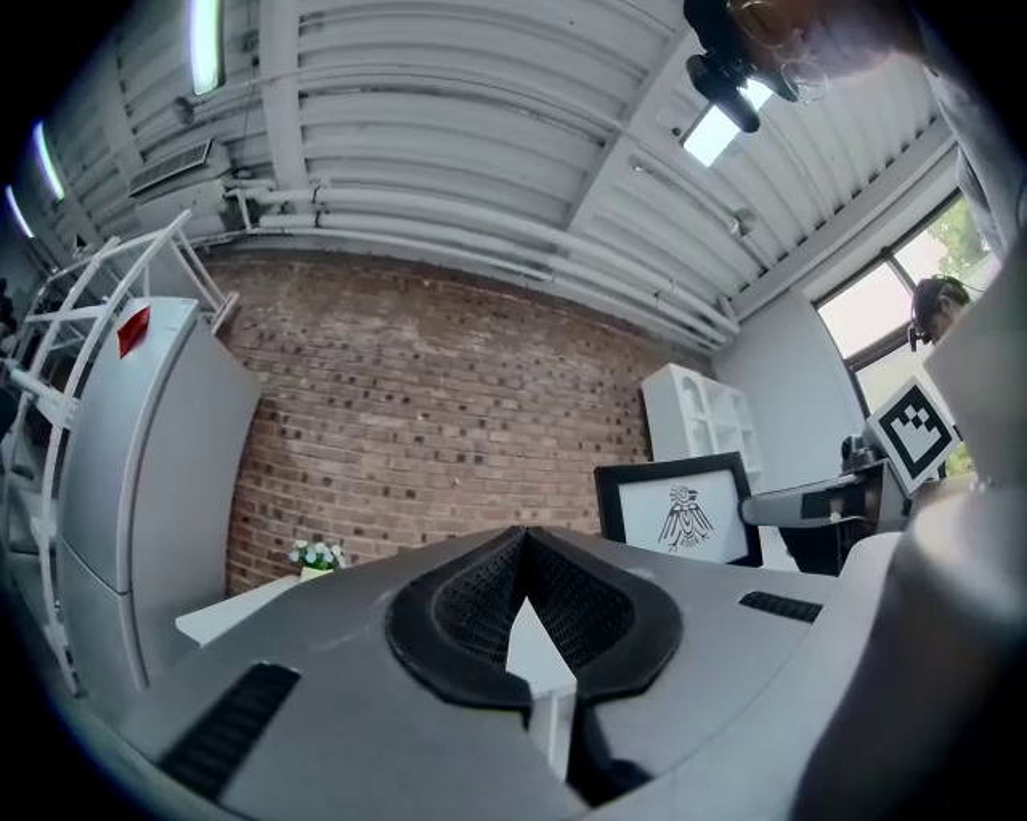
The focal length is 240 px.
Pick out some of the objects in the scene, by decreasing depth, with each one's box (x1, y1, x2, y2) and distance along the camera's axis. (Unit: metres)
white shelf unit: [642, 364, 764, 492], 1.191 m
black framed picture: [594, 452, 762, 566], 0.168 m

